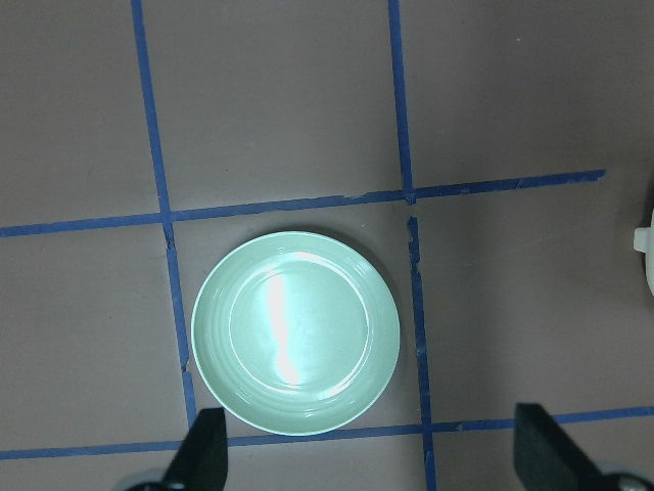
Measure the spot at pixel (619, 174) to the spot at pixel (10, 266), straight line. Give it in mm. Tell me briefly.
Best guess: 617 millimeters.
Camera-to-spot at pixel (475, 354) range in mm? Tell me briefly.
Roughly 481 millimeters.
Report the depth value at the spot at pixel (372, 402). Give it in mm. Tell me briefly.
Maybe 473 millimeters.
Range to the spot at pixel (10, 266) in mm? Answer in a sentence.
The depth is 488 millimeters.
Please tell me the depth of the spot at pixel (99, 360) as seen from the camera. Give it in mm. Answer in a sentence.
It's about 497 millimeters away.
